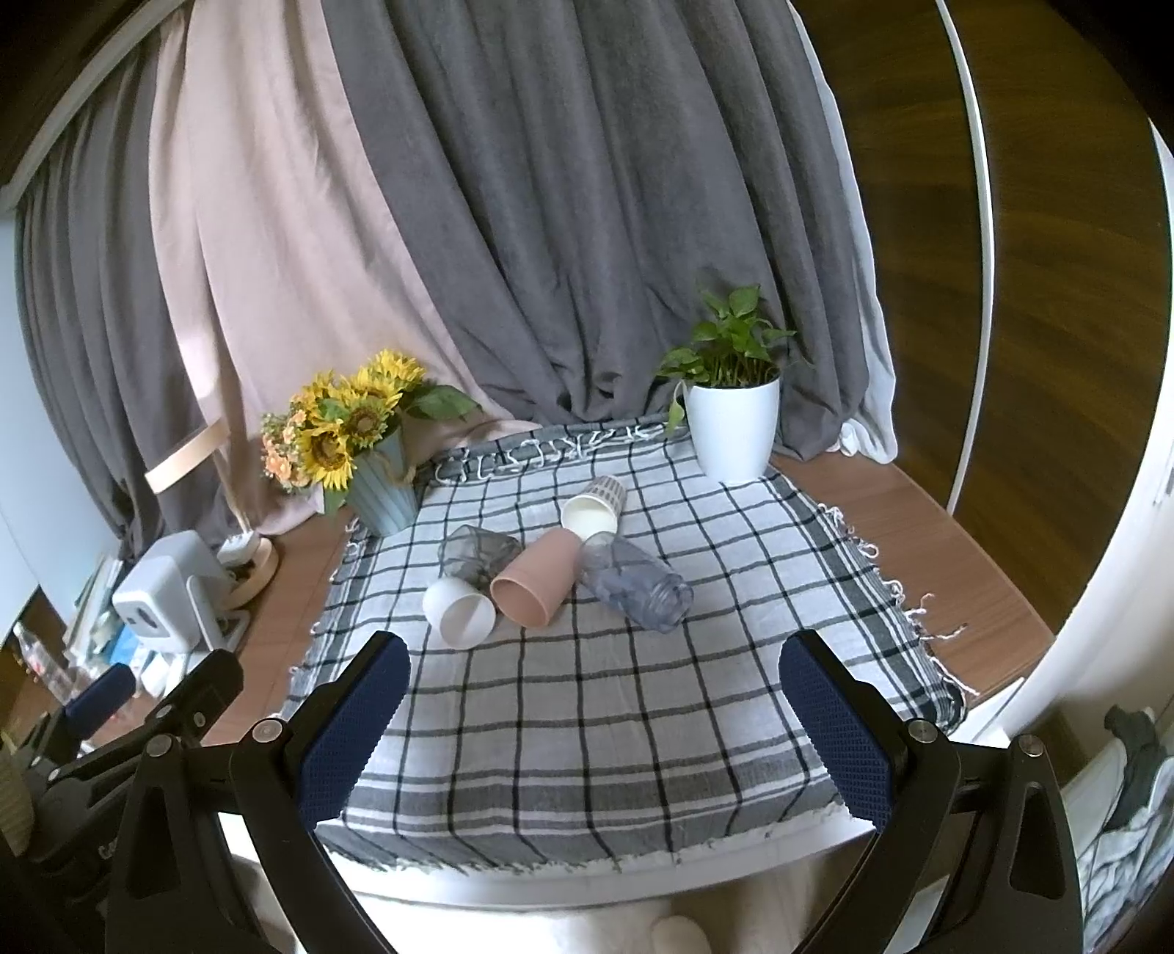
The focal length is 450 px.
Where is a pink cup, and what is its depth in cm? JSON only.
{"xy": [532, 588], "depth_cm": 44.6}
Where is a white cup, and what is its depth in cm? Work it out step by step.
Pixel: (458, 610)
Opposite edges: (434, 581), (483, 640)
Size in pixels = sqrt((483 - 434)**2 + (640 - 581)**2) = 77 px
Physical size ~ 8.4 cm
Distance from the camera = focal length * physical size / size in pixels = 450 * 8.4 / 77 = 49.1 cm
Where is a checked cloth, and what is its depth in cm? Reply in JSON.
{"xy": [580, 740], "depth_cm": 36.2}
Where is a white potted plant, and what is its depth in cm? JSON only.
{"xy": [727, 372], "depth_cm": 58.6}
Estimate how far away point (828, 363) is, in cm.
56.5
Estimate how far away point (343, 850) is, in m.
0.31
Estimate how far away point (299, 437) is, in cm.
49.8
